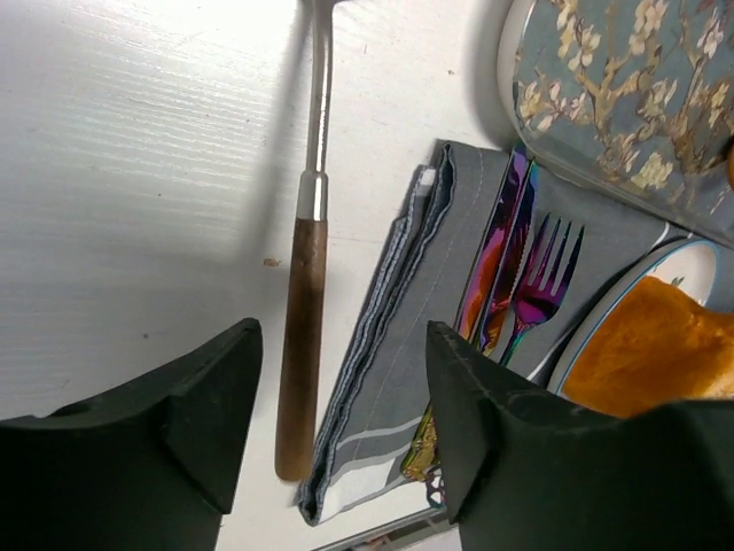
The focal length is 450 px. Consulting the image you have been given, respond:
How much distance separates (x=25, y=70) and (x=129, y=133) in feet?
0.085

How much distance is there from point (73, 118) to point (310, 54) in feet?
0.233

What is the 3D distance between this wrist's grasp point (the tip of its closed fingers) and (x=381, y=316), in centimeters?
6.1

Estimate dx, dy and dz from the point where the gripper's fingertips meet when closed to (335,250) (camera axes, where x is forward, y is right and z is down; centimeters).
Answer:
(3.5, -0.4, -2.9)

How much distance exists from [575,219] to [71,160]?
0.241m

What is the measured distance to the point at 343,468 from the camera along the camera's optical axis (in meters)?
0.247

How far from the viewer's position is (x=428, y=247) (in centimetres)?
18.9

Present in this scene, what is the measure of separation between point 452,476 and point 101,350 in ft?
0.401

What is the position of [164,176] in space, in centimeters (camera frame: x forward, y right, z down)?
(13.7, -5.9, -3.2)

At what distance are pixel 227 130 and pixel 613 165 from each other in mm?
222

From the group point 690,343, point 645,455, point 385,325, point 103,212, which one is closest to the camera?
point 645,455

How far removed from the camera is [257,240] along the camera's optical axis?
164 mm

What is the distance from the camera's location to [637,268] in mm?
310

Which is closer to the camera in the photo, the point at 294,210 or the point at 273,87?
the point at 273,87

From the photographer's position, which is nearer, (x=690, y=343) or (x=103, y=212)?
(x=103, y=212)

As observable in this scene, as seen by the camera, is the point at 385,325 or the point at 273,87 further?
the point at 385,325

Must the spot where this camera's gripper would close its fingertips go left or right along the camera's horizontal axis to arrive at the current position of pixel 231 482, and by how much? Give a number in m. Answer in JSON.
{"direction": "left", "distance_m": 0.028}

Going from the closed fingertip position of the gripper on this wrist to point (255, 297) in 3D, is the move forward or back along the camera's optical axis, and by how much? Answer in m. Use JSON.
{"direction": "forward", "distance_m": 0.027}

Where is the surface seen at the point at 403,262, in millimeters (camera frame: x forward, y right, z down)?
(198, 20, -8)

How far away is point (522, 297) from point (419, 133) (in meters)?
0.127

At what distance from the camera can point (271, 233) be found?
0.544 feet

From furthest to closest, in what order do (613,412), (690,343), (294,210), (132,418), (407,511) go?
1. (407,511)
2. (613,412)
3. (690,343)
4. (294,210)
5. (132,418)

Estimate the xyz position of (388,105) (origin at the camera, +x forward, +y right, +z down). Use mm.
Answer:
(165, 11, -64)

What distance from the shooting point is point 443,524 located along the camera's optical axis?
389 millimetres

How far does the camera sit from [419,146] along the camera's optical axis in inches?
7.14

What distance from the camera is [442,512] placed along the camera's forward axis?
0.376 meters

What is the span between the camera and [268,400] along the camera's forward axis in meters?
0.205
